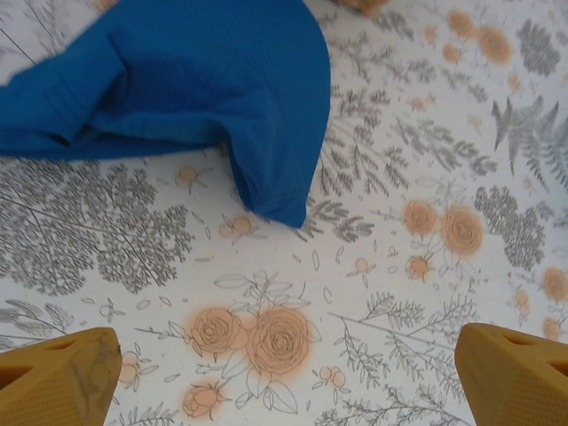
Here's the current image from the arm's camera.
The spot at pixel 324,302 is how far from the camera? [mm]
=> 236 mm
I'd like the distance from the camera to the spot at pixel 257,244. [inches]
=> 9.0 in
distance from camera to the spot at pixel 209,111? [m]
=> 0.184 m
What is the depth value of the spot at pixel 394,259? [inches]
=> 10.2 in
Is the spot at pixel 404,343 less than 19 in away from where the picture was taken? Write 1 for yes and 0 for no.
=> 1
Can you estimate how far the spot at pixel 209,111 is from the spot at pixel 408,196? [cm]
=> 16.9 cm
